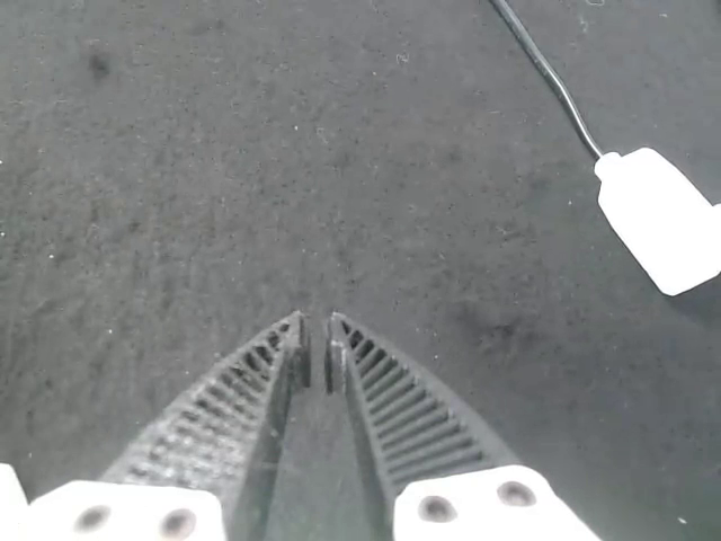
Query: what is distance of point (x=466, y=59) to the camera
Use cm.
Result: Roughly 24.1 cm
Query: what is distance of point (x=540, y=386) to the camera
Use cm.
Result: Roughly 18.6 cm
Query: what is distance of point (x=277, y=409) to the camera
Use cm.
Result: Roughly 10.3 cm
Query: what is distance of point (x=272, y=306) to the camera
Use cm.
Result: Roughly 20.7 cm
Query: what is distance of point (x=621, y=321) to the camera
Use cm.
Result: Roughly 19.2 cm
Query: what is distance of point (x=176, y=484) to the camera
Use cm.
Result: Roughly 8.0 cm
